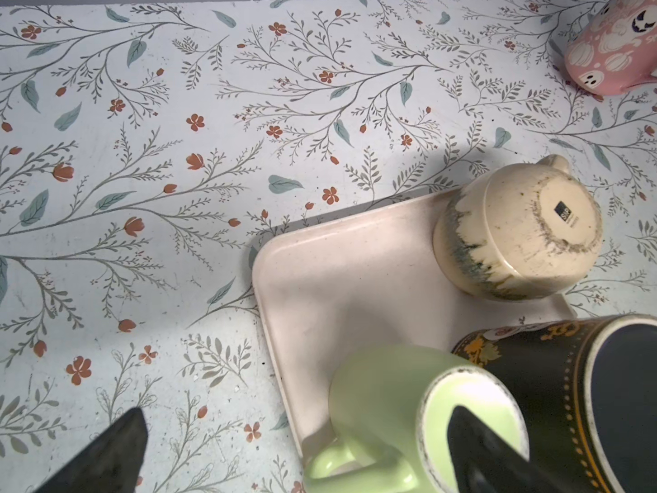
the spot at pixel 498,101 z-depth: 382 mm
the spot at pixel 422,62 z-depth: 370 mm
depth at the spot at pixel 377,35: 366 mm
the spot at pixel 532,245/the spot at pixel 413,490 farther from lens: the spot at pixel 532,245
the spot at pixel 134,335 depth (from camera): 212 mm
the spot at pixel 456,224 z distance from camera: 253 mm
